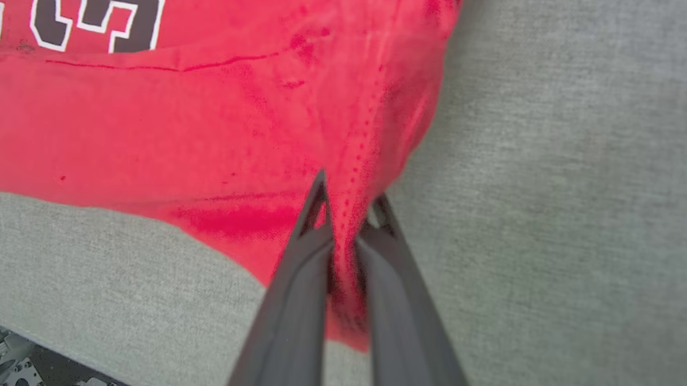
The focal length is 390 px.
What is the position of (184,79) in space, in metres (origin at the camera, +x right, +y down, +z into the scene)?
(-0.066, -0.048, 0.157)

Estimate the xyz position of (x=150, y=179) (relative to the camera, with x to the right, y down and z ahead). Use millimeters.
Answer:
(-81, -6, 161)

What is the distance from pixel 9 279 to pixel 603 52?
0.290m

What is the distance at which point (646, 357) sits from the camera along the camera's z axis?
12.7cm

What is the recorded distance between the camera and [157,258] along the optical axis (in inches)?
6.83

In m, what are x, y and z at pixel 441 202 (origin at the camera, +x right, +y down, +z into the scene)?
(0.035, 0.003, 0.140)

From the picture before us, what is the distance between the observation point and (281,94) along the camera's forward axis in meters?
0.145

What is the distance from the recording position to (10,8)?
0.185 m

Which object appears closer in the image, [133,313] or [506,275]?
[506,275]

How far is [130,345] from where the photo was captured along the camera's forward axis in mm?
184

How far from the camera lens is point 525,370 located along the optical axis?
138mm

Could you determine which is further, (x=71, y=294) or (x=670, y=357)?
(x=71, y=294)

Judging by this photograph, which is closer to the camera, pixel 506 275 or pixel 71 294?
pixel 506 275

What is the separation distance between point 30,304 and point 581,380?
0.250 m

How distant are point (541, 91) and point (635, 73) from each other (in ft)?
0.098

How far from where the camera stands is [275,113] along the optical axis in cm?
14.7

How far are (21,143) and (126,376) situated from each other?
11.9 centimetres

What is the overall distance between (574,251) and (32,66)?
24.1 centimetres

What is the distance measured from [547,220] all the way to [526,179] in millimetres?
15

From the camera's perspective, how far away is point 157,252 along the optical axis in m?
0.173

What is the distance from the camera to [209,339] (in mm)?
172
